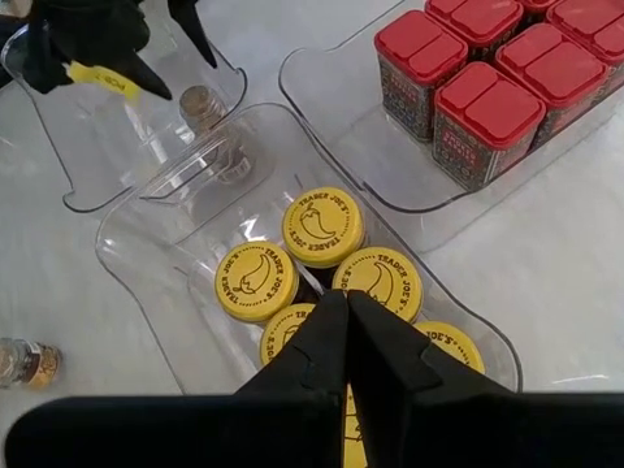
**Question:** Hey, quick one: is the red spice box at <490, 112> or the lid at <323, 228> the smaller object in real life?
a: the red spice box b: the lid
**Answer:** b

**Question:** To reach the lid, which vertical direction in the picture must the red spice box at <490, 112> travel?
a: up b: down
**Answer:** b

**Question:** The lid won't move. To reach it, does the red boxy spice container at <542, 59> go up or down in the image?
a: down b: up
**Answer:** a

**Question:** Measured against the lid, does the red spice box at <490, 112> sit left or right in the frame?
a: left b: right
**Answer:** b

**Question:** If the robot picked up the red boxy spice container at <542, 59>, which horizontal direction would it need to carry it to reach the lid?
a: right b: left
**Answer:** b

